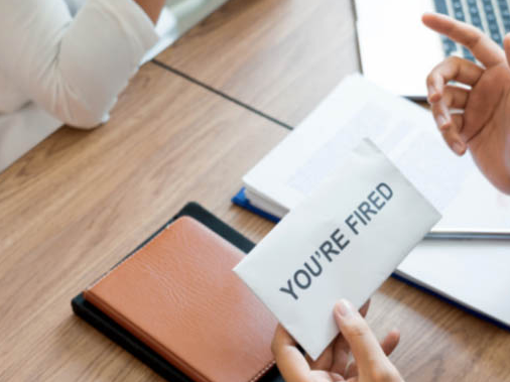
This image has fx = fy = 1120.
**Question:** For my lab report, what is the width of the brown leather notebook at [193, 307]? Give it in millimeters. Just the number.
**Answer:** 118

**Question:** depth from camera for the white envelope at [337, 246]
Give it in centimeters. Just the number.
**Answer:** 93.6

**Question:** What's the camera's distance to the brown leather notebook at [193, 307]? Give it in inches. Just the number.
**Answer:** 39.7

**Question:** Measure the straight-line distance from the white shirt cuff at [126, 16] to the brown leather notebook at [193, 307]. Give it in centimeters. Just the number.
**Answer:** 34.7

